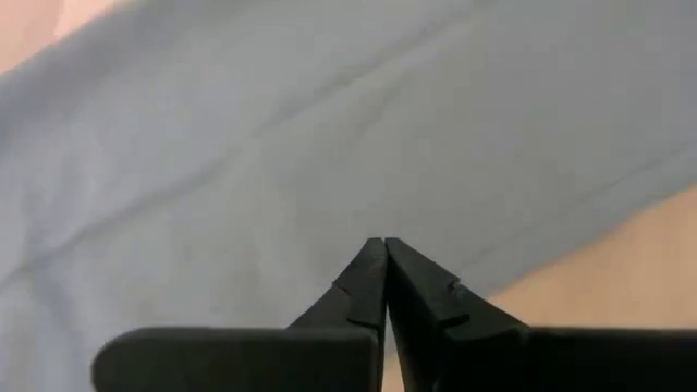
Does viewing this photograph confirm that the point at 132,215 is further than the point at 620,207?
Yes

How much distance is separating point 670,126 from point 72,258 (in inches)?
11.08

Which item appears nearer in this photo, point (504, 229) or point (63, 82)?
point (504, 229)

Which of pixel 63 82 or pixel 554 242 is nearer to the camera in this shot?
pixel 554 242

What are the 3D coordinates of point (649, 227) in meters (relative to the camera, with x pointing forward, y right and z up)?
(0.141, 0.120, -0.011)

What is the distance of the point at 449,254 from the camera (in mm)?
149

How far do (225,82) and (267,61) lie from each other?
24mm

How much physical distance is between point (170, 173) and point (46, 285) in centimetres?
8.1

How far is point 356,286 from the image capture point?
0.240 ft

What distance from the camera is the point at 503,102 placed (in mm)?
162

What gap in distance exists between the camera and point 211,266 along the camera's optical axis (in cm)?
16.2

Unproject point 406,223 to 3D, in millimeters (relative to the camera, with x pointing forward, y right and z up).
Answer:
(154, 24, -10)

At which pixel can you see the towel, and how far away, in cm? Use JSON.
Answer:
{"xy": [328, 131], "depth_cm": 17.0}

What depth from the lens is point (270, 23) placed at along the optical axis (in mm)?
190

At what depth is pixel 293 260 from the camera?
0.16m

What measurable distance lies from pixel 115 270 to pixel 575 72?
235 mm

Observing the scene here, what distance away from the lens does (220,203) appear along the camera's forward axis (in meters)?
0.17

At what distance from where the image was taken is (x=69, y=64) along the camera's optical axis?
0.20m
